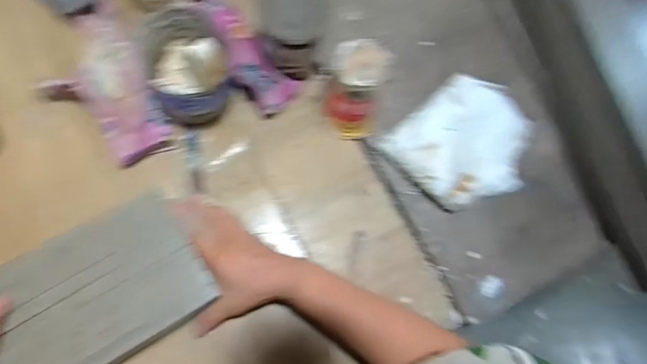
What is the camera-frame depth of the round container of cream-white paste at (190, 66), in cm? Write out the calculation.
Opposite edges: (177, 5), (195, 127)
Actual span parallel to the image plane: about 14.7 cm
Apparent span = sqrt((195 - 177)^2 + (127 - 5)^2) = 123 px
Focal length: about 360 px
Distance from the camera = focal length * actual span / apparent span = 360 * 14.7 / 123 = 43.0 cm
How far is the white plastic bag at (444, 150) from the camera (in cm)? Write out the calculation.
Opposite edges: (419, 187), (517, 104)
Actual span parallel to the image plane: about 16.2 cm
Apparent span = sqrt((517 - 419)^2 + (187 - 104)^2) = 128 px
Distance from the camera = focal length * actual span / apparent span = 360 * 16.2 / 128 = 45.6 cm
